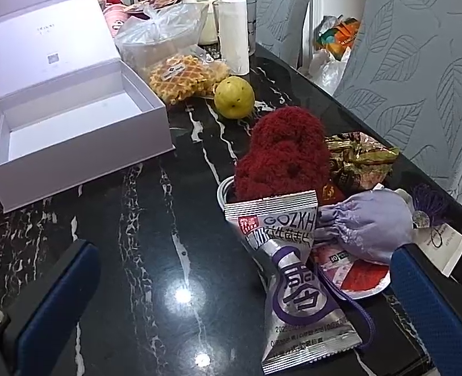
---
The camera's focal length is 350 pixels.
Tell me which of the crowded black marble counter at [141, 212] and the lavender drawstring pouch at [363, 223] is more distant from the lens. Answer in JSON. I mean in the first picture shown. {"answer": "crowded black marble counter"}
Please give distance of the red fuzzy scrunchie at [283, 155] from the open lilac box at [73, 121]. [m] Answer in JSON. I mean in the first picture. {"answer_m": 0.362}
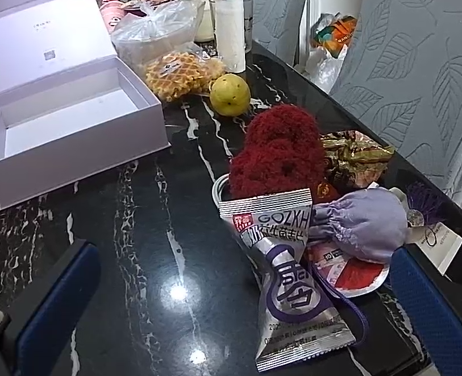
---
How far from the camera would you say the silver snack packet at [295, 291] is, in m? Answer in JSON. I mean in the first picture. {"answer_m": 0.207}
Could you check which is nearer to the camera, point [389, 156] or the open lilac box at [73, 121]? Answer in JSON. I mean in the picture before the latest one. {"answer": "point [389, 156]"}
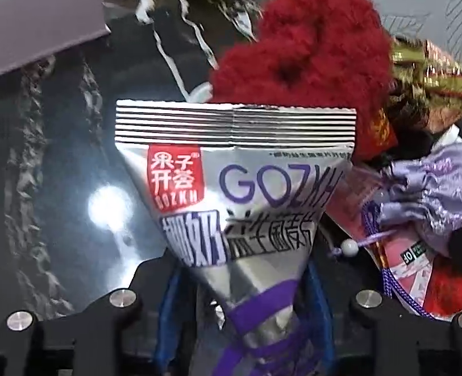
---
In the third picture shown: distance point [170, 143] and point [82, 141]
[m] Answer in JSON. {"answer_m": 0.116}
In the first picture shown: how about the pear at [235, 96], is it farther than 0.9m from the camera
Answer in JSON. {"answer": false}
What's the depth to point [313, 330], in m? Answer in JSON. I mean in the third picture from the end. {"answer_m": 0.209}
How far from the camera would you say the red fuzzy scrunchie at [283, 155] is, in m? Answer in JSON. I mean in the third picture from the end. {"answer_m": 0.269}
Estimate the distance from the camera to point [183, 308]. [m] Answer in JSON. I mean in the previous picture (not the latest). {"answer_m": 0.251}
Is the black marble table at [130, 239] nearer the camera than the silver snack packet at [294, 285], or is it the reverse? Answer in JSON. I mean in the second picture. {"answer": "silver snack packet"}
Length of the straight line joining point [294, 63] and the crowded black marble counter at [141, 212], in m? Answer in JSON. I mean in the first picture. {"answer_m": 0.682}
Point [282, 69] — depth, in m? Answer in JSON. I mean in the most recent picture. {"answer_m": 0.123}
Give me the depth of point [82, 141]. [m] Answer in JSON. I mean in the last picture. {"answer_m": 0.169}
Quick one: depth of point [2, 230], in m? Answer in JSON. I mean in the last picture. {"answer_m": 0.136}
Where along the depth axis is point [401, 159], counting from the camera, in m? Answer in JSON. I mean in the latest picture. {"answer_m": 0.188}
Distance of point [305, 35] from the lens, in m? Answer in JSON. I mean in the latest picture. {"answer_m": 0.130}
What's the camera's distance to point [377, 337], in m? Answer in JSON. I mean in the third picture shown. {"answer_m": 0.067}
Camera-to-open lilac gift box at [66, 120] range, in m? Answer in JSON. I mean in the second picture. {"answer_m": 0.479}
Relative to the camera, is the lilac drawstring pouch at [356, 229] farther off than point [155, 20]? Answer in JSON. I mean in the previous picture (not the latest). {"answer": false}
